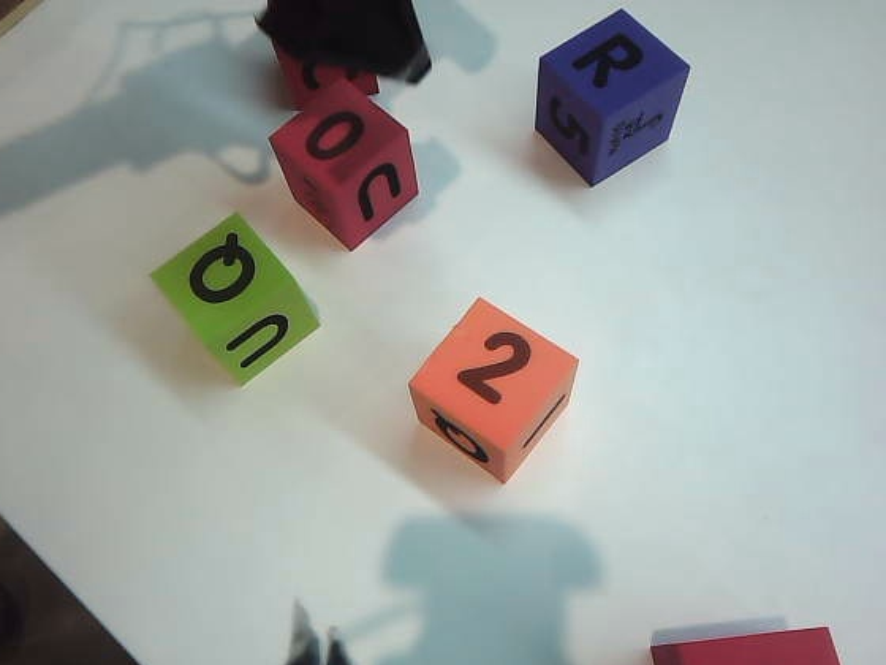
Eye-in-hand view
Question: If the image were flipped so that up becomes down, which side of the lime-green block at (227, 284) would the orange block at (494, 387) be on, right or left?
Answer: Right.

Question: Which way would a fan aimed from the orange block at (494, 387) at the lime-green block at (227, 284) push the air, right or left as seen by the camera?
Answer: Left.

